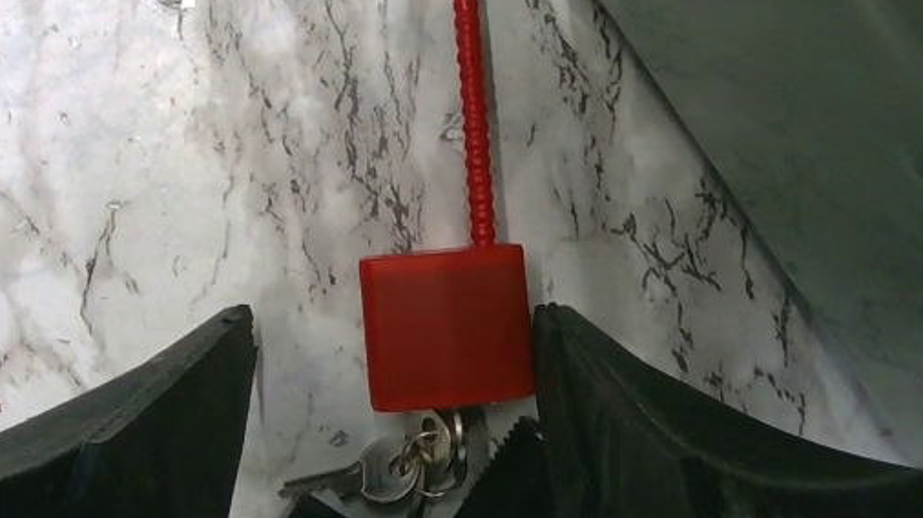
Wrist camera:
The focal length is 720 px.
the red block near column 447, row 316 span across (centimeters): 3.2
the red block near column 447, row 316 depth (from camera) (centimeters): 14.1
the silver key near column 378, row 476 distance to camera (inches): 6.3
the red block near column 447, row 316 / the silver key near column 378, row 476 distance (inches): 1.8
